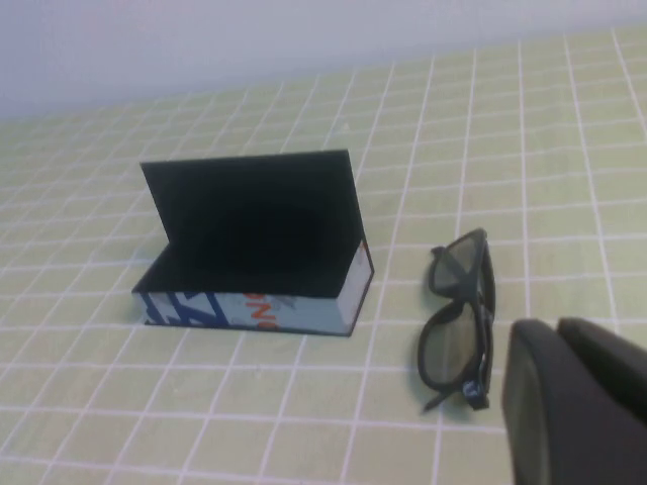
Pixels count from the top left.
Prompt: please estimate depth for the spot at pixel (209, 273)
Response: 45.6 centimeters.

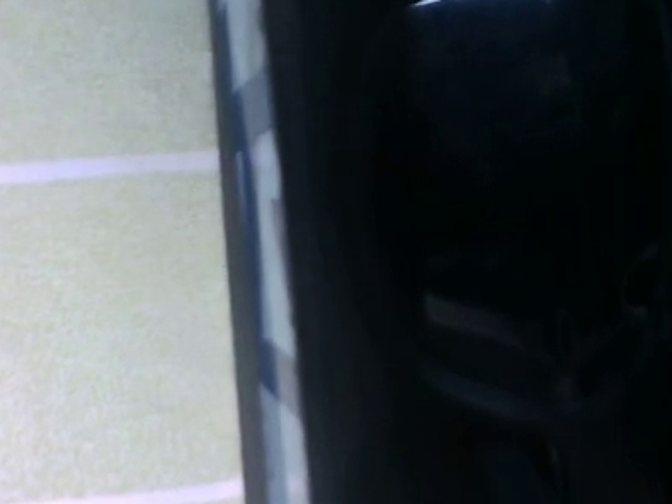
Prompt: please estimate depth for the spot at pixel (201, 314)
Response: 14.8 centimeters.

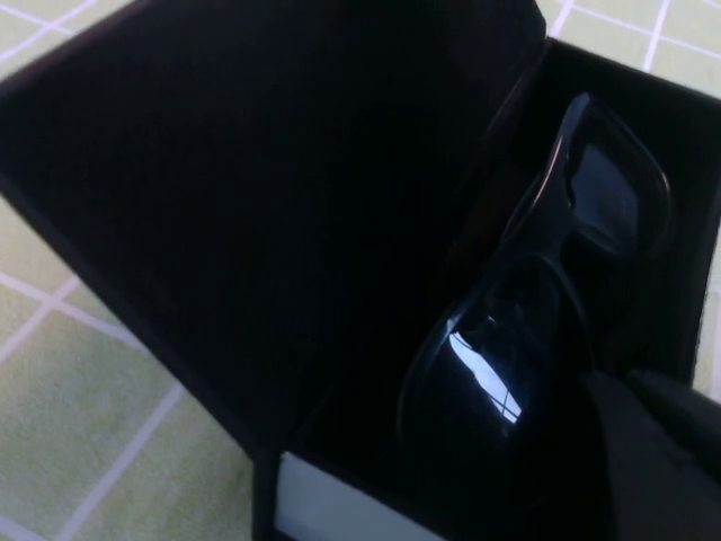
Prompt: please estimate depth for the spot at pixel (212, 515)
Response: 13.6 centimeters.

